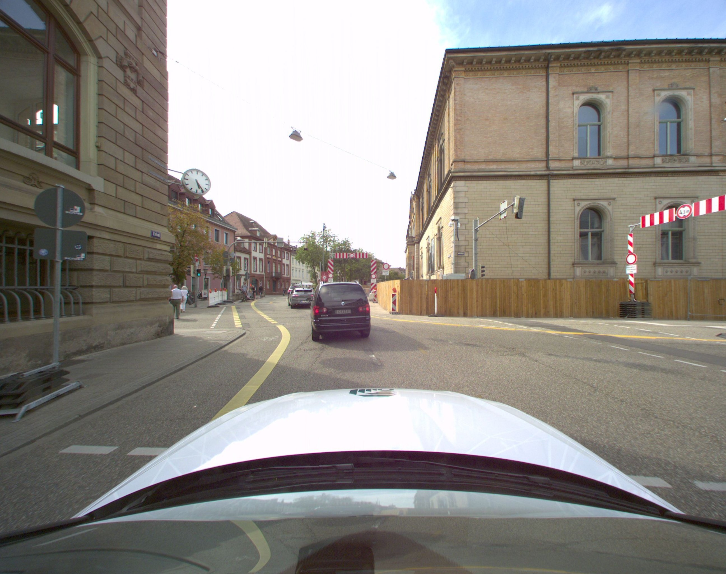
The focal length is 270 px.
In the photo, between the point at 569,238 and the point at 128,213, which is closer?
the point at 128,213

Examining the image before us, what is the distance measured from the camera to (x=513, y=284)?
1438cm

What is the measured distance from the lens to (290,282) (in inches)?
2754

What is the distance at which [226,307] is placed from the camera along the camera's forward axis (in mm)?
20185

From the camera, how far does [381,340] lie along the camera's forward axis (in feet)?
26.2

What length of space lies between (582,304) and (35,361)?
1970 cm

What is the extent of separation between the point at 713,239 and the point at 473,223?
55.6 ft

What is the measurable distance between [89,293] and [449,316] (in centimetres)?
1377

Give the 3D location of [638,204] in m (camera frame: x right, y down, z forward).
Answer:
(18.88, -5.56, 18.97)

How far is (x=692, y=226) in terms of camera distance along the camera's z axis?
18780 millimetres

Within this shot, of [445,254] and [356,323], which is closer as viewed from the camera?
[356,323]

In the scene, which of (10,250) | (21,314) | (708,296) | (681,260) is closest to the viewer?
(21,314)

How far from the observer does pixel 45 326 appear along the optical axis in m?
5.29

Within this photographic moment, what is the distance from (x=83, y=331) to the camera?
604 cm

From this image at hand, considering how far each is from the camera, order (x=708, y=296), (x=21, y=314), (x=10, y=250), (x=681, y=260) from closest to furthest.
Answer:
(x=21, y=314), (x=10, y=250), (x=708, y=296), (x=681, y=260)

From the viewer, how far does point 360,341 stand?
7.79 metres

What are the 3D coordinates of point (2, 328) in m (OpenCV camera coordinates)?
(-6.25, 0.73, 4.65)

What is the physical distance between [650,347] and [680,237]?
783 inches

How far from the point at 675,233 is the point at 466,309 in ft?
66.6

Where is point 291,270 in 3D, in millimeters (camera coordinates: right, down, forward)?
(-19827, -3916, 70683)

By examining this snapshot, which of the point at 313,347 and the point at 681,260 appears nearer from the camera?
the point at 313,347

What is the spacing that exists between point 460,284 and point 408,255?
118 feet

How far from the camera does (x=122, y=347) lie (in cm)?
695
